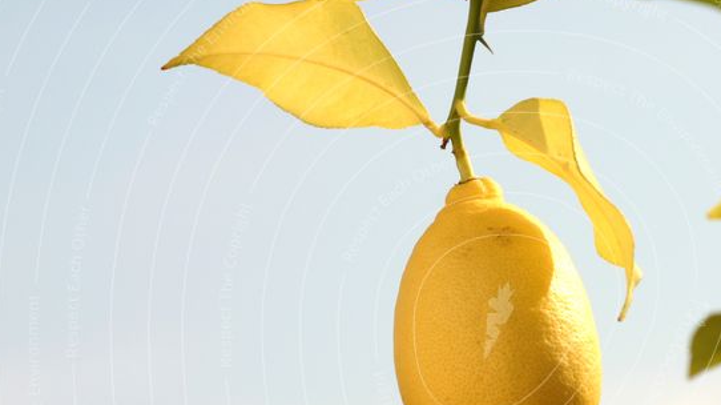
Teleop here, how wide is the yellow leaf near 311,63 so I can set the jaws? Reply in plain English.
3.5 centimeters or so.
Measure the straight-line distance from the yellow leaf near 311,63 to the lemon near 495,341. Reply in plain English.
roughly 9.9 centimeters
